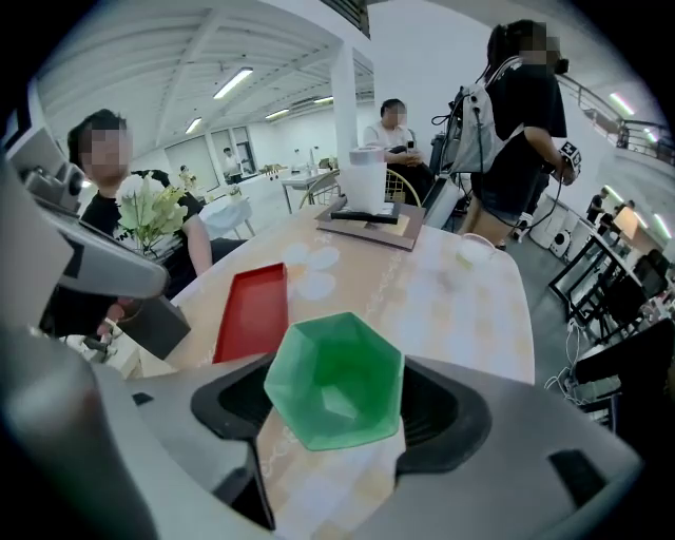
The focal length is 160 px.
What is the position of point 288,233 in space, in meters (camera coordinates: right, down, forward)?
(-0.129, -0.104, 0.392)

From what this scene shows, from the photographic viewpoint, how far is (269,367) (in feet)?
0.286

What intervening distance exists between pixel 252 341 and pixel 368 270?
0.209 metres

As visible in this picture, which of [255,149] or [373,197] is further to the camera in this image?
[255,149]

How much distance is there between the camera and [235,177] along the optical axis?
130.57 inches

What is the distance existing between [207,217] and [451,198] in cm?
231.6

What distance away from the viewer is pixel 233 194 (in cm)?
136.7

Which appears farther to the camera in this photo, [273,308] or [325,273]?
[325,273]

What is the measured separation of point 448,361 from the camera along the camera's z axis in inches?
5.90

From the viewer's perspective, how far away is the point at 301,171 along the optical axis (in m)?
4.496

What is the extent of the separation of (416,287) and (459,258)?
0.077 meters

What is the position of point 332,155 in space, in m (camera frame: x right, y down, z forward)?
(-0.161, -3.386, 3.921)

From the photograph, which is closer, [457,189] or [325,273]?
[325,273]

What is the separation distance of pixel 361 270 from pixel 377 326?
10.7cm

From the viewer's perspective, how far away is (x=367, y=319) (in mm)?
205

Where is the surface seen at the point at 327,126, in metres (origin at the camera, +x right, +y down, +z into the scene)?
(-0.295, -4.015, 3.383)

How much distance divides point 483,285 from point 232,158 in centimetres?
582.8

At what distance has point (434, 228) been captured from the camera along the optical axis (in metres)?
0.351

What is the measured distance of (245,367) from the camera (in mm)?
76

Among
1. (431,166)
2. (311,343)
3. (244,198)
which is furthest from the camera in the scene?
(431,166)

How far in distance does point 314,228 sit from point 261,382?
36.7 centimetres

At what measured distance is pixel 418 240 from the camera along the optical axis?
319mm

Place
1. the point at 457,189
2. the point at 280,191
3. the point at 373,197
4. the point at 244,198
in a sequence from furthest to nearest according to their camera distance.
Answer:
the point at 280,191, the point at 244,198, the point at 457,189, the point at 373,197
